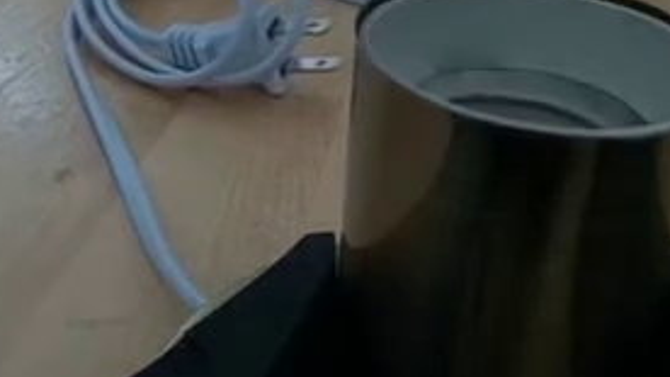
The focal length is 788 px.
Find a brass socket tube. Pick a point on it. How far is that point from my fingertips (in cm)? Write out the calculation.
Where the fingertips would meet: pixel (489, 275), depth ≈ 11.0 cm
Brass socket tube: pixel (525, 229), depth ≈ 7.5 cm
Forward = object depth - fingertip depth = 7.5 - 11.0 = -3.5 cm
Right of the fingertips ≈ 0.0 cm
Down from the fingertips ≈ -1.0 cm
Total distance = sqrt(forward^2 + right^2 + down^2) = sqrt((-3.5)^2 + 0.0^2 + (-1.0)^2) = 3.6 cm
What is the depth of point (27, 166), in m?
0.189
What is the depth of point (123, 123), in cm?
21.2
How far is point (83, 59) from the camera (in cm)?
24.1
